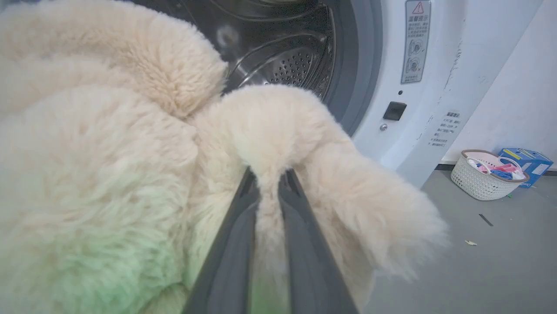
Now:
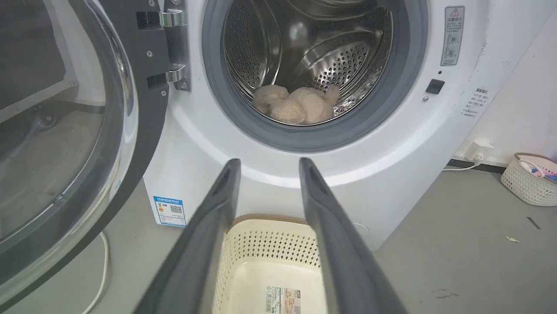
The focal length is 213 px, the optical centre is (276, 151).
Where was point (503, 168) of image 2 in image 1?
[451, 166]
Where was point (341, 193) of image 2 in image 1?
hidden
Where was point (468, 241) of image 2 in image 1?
[431, 253]
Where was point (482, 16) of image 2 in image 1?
[456, 14]
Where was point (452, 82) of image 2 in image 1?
[416, 104]
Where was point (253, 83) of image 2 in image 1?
hidden
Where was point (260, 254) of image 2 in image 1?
out of view
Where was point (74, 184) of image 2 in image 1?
out of view
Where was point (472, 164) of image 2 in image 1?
hidden
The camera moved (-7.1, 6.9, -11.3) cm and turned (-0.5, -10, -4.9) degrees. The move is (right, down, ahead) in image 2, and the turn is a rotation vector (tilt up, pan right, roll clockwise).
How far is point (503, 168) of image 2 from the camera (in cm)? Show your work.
Match in image 1: (451, 166)
Lens distortion: too large to triangulate
Estimated depth ≈ 106.4 cm
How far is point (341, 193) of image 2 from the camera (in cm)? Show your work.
Match in image 1: hidden, so can't triangulate
Estimated depth ≈ 45.6 cm
